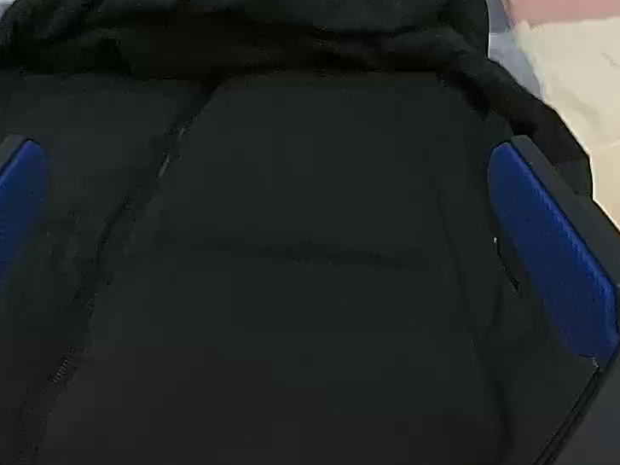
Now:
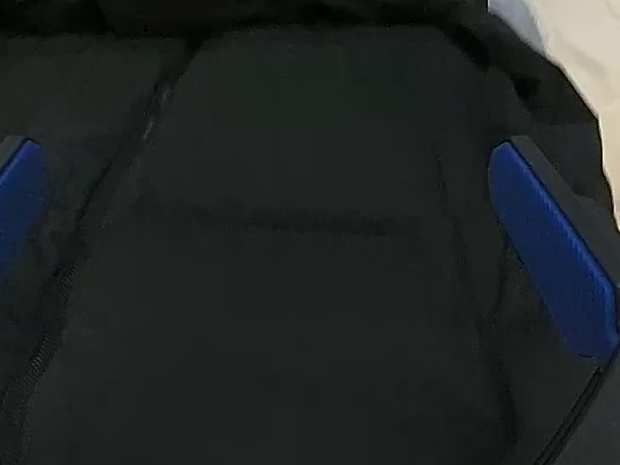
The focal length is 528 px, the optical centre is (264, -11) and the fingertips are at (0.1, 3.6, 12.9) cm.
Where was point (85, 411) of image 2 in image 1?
[103, 424]
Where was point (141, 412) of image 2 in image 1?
[158, 424]
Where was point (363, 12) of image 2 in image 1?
[370, 60]
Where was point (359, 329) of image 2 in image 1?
[365, 349]
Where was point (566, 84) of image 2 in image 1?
[562, 126]
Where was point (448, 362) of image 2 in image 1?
[447, 378]
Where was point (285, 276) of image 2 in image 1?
[296, 301]
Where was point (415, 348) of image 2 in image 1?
[417, 366]
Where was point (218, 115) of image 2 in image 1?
[233, 154]
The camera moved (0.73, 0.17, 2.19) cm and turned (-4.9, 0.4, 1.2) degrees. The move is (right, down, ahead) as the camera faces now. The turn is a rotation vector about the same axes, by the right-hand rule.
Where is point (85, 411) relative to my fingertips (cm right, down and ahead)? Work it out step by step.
In image 1: (103, 424)
Lens distortion: too large to triangulate
Depth by eye ≈ 15.8 cm
Right of the camera ≈ -7.5 cm
Down from the camera ≈ 17.6 cm
From the fingertips = (right, down, depth) - fingertips = (-7.5, 17.6, 15.8) - (0.1, 3.6, 12.9) = (-7.6, 14.0, 2.9) cm
If I closed now, would that point be between the fingertips? no
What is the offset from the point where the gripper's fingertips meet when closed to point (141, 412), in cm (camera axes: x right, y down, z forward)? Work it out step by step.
In image 1: (158, 424)
Lens distortion: too large to triangulate
Depth by eye ≈ 15.7 cm
Right of the camera ≈ -4.9 cm
Down from the camera ≈ 17.0 cm
From the fingertips = (right, down, depth) - fingertips = (-4.9, 17.0, 15.7) - (0.1, 3.6, 12.9) = (-5.0, 13.4, 2.8) cm
If I closed now, would that point be between the fingertips? no
